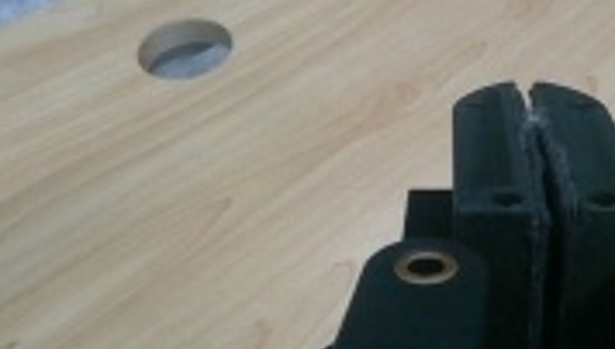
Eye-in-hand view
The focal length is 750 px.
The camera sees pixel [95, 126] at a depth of 39.1 centimetres.
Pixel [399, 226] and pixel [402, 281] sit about 26.1 centimetres from each other.
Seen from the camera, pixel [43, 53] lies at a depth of 43.1 centimetres.
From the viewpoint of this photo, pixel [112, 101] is 40.0 centimetres away.
